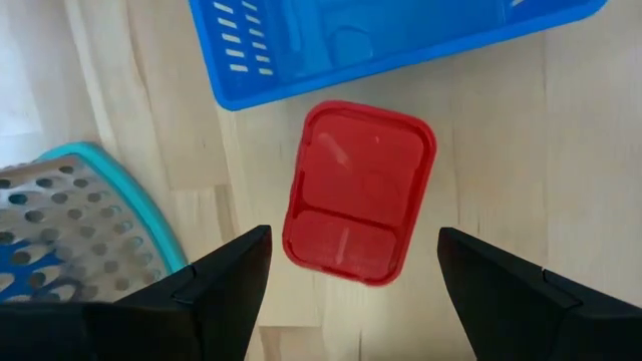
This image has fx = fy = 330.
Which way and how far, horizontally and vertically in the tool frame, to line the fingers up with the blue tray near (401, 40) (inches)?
right 1.3 and up 2.7
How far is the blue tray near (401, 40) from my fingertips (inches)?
4.8
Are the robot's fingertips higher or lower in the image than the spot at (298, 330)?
higher
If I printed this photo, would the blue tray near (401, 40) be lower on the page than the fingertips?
no
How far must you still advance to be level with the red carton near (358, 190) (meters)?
0.012
